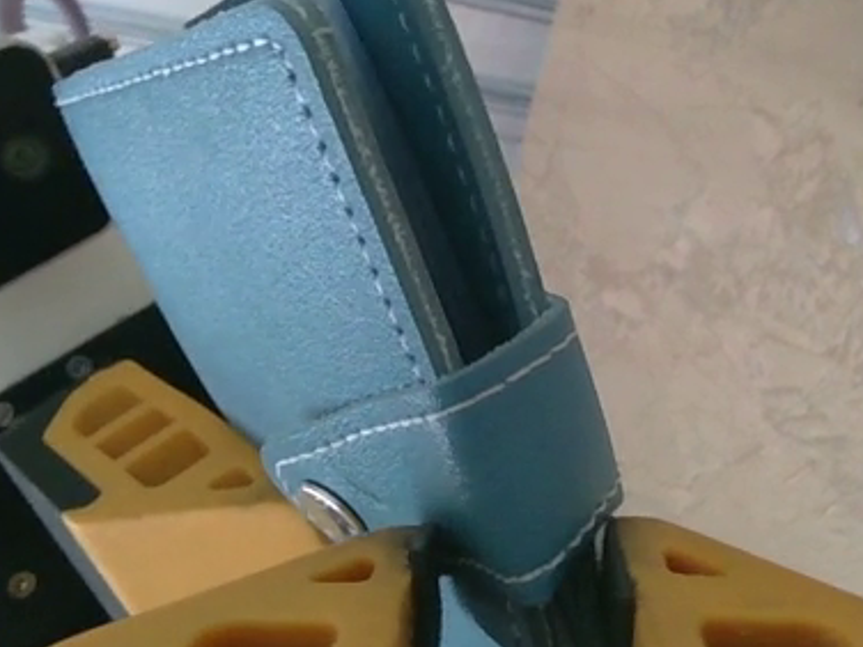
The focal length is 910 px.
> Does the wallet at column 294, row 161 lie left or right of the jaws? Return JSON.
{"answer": "left"}
